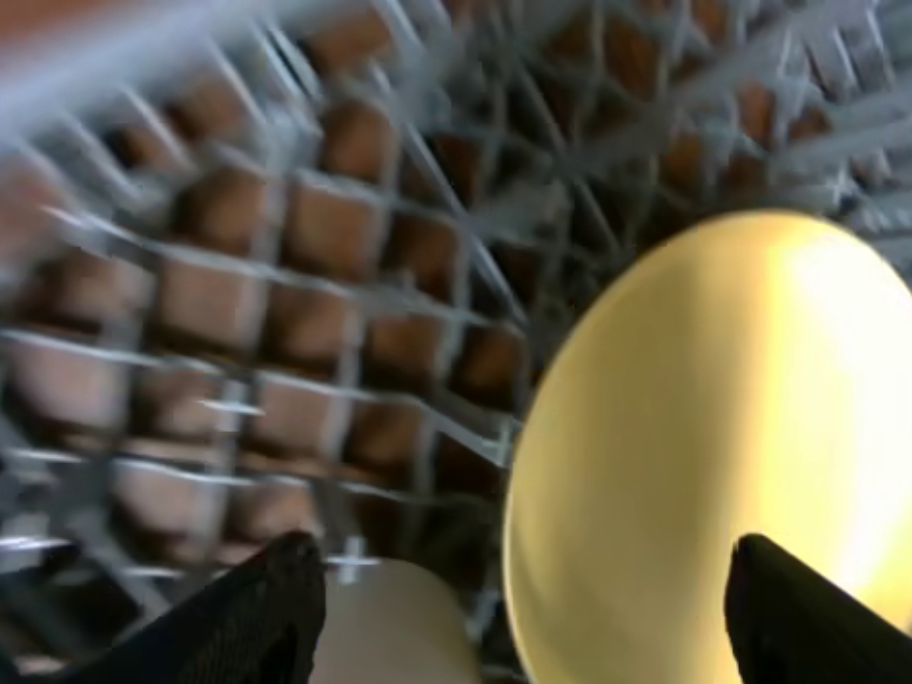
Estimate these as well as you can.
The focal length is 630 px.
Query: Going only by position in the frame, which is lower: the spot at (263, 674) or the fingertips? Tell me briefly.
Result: The spot at (263, 674) is lower in the frame.
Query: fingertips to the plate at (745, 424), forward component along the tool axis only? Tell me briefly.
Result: Approx. 5.0 inches.
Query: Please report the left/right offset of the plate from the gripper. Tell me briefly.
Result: From here, 3.4 inches to the right.
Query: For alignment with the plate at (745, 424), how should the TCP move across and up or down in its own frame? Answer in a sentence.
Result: Move the gripper 3.4 inches to the right and 2.2 inches down.
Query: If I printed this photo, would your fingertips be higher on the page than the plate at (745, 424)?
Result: No.
